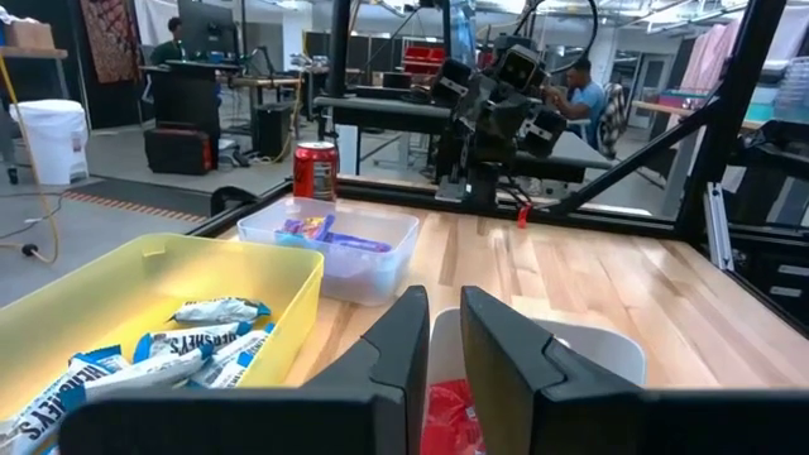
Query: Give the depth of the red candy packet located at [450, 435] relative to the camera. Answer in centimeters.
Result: 26.5 cm
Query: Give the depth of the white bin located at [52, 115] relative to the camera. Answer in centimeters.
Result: 315.2 cm
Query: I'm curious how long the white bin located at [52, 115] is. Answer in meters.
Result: 0.656 m
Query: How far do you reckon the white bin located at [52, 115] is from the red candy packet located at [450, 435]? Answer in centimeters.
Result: 414.8 cm
